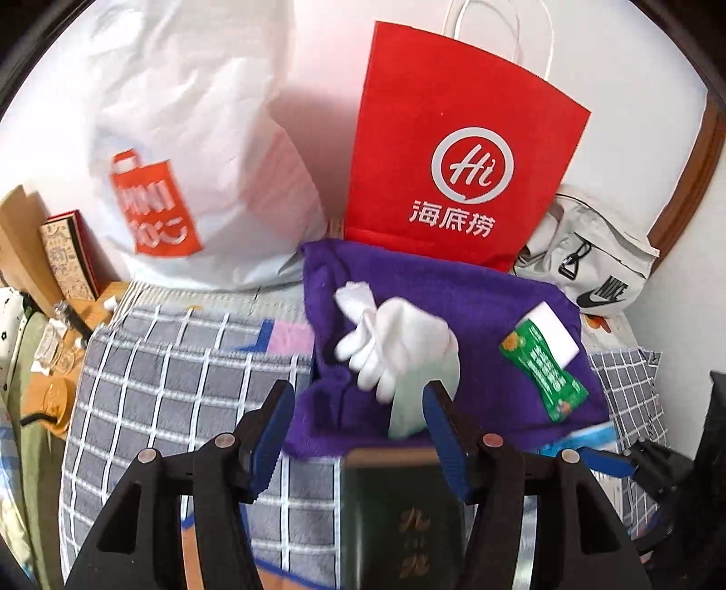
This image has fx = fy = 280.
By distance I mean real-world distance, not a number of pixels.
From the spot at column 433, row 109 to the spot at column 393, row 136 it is 0.04 meters.
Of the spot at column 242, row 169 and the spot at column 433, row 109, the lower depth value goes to the spot at column 242, row 169.
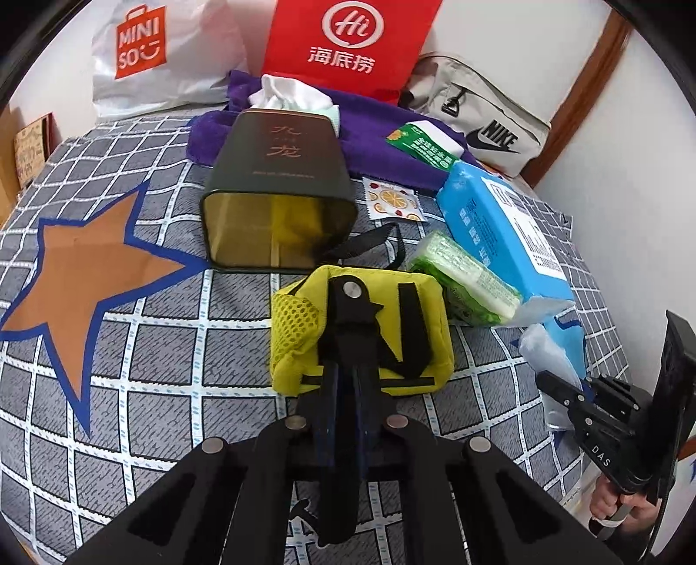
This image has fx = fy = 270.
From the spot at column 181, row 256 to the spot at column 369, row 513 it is 0.19 meters.
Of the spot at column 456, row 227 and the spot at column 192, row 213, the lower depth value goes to the spot at column 192, row 213.
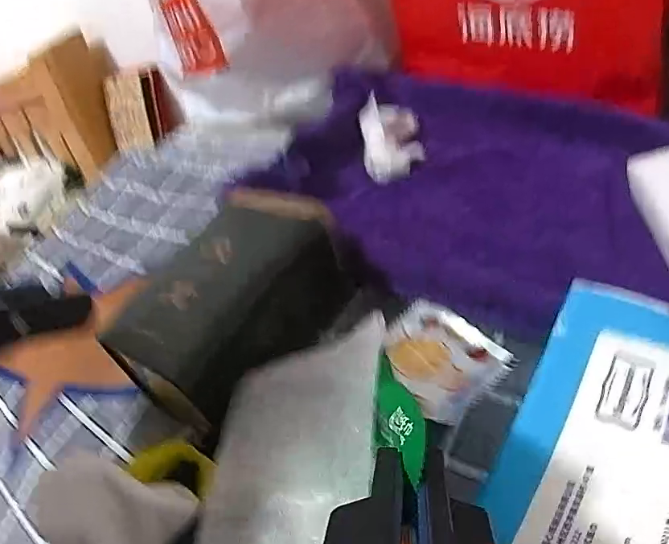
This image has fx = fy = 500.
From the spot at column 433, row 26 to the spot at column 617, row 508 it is 0.38 meters.
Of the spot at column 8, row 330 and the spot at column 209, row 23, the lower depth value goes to the spot at column 8, row 330.
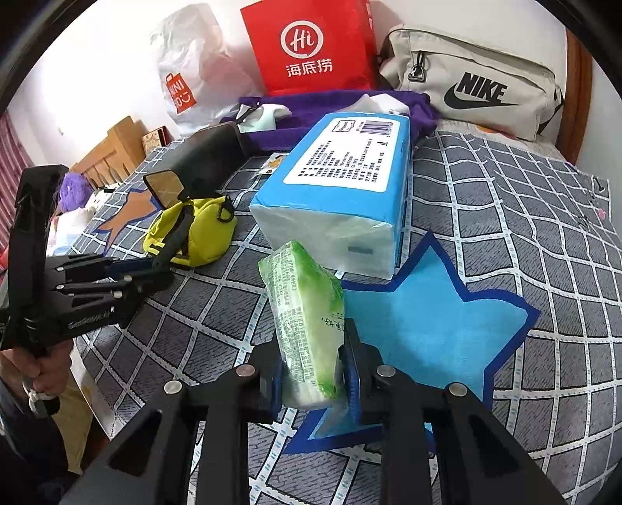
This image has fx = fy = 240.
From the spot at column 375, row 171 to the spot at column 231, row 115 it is 0.45 meters.
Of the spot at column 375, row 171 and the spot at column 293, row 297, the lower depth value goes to the spot at column 293, row 297.
